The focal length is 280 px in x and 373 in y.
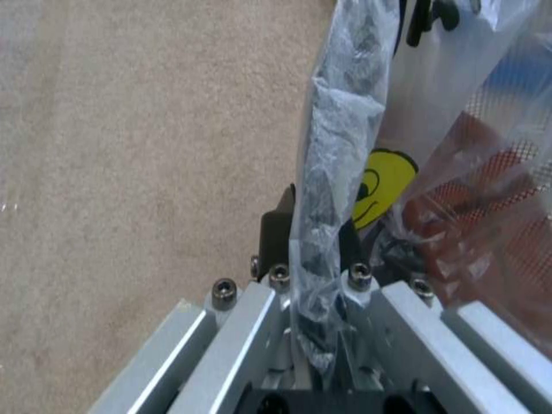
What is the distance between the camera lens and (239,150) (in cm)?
38.4

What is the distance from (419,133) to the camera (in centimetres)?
13.0

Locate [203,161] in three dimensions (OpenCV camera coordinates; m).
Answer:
(-0.099, -0.045, 0.376)

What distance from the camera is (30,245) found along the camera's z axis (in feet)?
1.118

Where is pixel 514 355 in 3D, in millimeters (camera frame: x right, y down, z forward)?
(55, 26, 64)

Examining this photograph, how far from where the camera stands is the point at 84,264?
0.336m

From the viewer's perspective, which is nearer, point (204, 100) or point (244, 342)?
point (244, 342)

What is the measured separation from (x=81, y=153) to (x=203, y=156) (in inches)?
6.51

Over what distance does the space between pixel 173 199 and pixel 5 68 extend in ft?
0.987

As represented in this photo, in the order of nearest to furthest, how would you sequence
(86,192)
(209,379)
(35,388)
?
(209,379) → (35,388) → (86,192)

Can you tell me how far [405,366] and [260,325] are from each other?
1.54 inches

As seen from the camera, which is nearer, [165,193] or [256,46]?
[165,193]

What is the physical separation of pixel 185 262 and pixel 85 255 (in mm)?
121

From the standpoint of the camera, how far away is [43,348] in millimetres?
312

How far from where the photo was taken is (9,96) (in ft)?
1.281

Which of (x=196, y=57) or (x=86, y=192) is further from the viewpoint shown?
(x=196, y=57)

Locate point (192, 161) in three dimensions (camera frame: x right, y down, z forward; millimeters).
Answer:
(-113, -45, 375)

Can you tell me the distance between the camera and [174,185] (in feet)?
1.198

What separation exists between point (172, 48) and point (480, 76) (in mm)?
414

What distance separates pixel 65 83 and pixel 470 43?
19.21 inches

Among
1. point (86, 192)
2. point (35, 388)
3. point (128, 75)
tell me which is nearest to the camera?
point (35, 388)

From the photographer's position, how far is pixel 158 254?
1.124 ft

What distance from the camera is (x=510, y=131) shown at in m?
0.172
